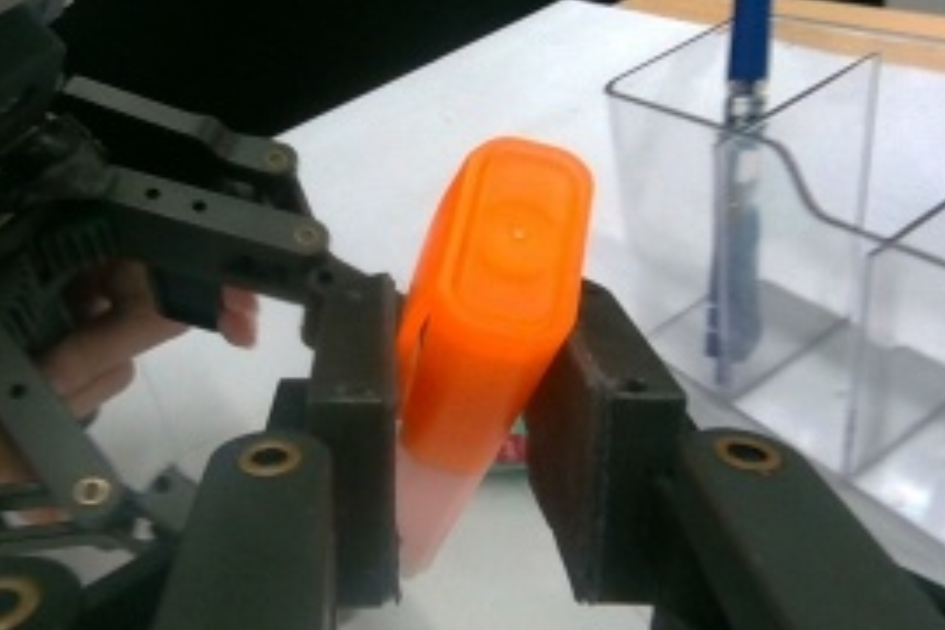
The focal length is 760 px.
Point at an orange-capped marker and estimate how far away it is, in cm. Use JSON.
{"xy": [495, 285], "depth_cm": 8.5}
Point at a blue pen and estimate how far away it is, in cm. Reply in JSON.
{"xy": [733, 320], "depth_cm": 21.6}
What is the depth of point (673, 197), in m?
0.21
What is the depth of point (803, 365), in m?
0.20
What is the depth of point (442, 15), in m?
1.23
